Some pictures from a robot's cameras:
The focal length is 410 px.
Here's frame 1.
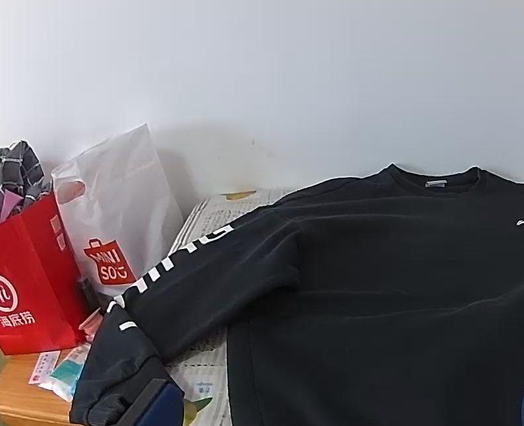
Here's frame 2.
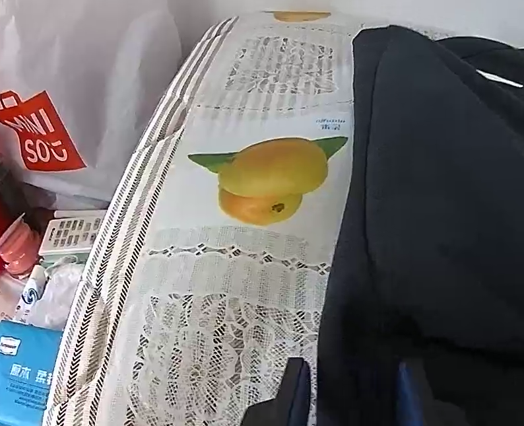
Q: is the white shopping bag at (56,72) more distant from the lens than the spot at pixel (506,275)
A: yes
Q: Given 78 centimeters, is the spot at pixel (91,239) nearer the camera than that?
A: yes
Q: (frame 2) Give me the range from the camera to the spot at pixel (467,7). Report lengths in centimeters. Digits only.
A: 34.5
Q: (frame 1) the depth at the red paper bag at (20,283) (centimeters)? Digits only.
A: 63.3
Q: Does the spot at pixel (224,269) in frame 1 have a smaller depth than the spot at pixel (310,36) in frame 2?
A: no
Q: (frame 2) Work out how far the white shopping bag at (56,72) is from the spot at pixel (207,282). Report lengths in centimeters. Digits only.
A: 25.5
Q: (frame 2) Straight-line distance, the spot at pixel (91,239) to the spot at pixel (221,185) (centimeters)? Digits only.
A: 24.0
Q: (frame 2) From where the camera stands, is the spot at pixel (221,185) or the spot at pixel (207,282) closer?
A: spot at pixel (207,282)
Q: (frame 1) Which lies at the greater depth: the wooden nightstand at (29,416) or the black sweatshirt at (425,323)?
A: wooden nightstand
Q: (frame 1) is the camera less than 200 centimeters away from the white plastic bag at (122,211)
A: yes
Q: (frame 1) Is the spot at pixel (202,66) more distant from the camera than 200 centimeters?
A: no
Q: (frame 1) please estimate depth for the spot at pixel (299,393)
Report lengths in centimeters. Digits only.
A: 32.8
